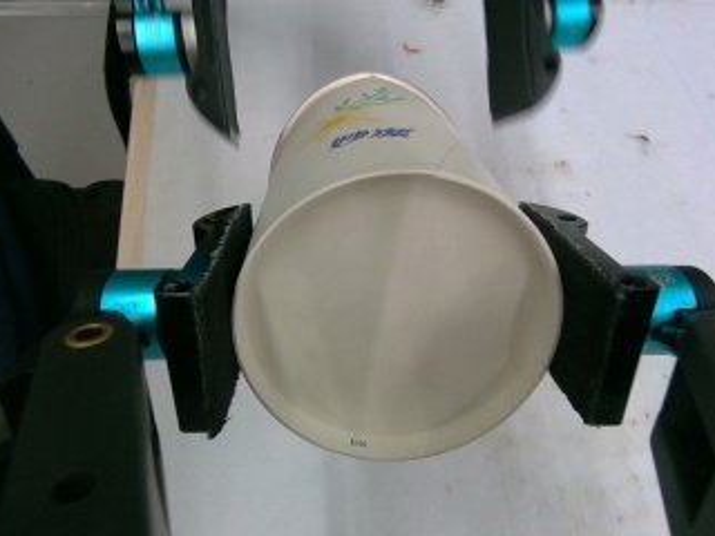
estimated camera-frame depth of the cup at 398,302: 7.8 cm.
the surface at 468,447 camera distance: 18.9 cm.
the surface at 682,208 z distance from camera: 24.3 cm.
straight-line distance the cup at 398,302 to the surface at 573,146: 22.0 cm.
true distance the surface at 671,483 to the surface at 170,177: 23.0 cm.
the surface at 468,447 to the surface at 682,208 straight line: 16.3 cm.
